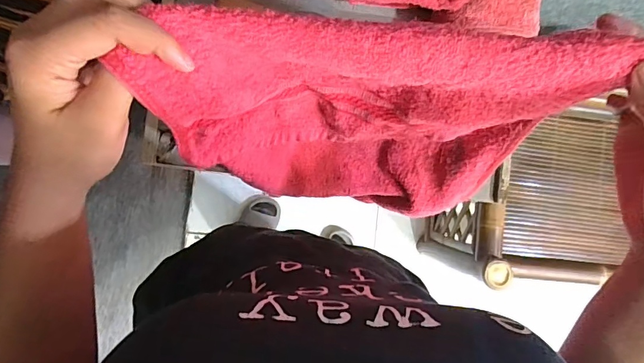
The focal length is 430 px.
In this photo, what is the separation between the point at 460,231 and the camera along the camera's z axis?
1.105 meters

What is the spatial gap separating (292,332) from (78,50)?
6.36 inches

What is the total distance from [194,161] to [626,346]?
12.26 inches

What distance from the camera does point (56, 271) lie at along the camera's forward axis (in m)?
0.256

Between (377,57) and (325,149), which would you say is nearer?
(377,57)

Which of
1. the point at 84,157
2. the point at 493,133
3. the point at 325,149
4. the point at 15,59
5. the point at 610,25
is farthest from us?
the point at 325,149

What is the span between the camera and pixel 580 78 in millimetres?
226

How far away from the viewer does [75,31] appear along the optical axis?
0.187m

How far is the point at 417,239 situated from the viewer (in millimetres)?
1373

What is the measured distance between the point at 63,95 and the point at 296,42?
11.4 centimetres

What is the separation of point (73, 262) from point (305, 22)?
203 millimetres

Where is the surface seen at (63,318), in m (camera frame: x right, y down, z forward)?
(-0.163, 0.086, 0.273)

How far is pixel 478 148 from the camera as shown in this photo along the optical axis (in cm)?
37.7

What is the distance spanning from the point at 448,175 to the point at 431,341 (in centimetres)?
23.9

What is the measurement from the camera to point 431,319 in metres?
0.220

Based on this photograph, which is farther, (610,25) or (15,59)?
(610,25)

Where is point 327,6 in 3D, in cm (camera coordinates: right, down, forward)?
(0.6, -19.5, 46.9)

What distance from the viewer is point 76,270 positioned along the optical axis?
274 millimetres

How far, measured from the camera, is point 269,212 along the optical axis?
1282 mm

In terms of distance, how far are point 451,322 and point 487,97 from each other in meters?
0.137

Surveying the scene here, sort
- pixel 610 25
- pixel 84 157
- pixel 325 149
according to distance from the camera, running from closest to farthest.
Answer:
pixel 84 157 → pixel 610 25 → pixel 325 149

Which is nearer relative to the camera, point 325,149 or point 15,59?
point 15,59

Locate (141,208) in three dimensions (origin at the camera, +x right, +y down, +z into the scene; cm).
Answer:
(-38.5, 5.8, 91.5)
